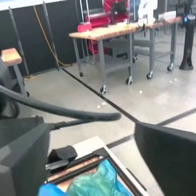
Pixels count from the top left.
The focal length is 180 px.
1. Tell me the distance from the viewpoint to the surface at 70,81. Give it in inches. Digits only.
156.9
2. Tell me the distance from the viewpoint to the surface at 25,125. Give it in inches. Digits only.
7.2
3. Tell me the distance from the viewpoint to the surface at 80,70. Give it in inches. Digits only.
168.4
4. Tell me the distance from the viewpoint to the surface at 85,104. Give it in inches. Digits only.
115.4
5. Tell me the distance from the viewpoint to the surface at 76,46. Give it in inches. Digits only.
157.0
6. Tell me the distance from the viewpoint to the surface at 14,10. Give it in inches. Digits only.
154.9
